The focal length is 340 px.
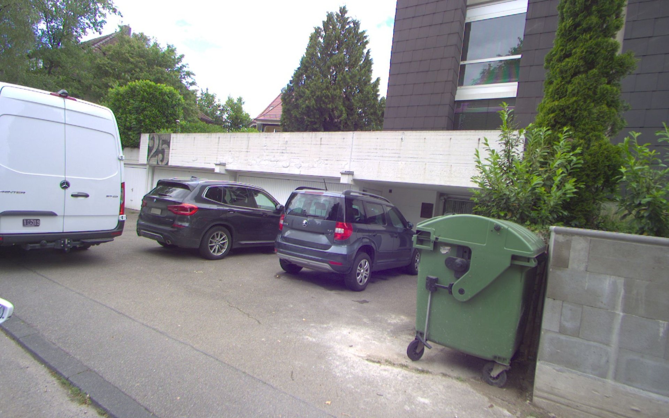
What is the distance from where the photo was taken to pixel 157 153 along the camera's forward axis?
1487cm

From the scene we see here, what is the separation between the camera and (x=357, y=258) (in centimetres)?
588

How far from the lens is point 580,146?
168 inches

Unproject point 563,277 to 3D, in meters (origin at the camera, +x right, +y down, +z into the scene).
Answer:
(1.80, 0.45, 2.72)

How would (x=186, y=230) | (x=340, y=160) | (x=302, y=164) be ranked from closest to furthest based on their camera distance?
1. (x=186, y=230)
2. (x=340, y=160)
3. (x=302, y=164)

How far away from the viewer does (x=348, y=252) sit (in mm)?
5581

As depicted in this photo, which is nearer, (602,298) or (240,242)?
(602,298)

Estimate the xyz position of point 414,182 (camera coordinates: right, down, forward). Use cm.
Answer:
(205, -90, 897)

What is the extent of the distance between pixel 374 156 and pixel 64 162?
6803 millimetres

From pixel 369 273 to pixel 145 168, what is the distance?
47.7 feet

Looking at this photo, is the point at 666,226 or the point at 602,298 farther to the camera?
the point at 666,226

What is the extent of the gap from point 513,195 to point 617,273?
165 centimetres

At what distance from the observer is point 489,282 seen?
2.90m

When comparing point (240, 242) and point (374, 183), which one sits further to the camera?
point (374, 183)

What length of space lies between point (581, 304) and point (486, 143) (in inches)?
109

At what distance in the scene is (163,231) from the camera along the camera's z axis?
678 cm

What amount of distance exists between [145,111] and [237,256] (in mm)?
11046

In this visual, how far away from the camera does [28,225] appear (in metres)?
4.95

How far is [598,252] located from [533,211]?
5.42 feet

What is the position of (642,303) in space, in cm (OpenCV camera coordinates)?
(221, 59, 248)

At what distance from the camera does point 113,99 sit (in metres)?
16.6

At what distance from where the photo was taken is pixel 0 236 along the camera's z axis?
471 centimetres

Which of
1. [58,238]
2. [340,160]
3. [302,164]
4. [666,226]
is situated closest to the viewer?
[666,226]
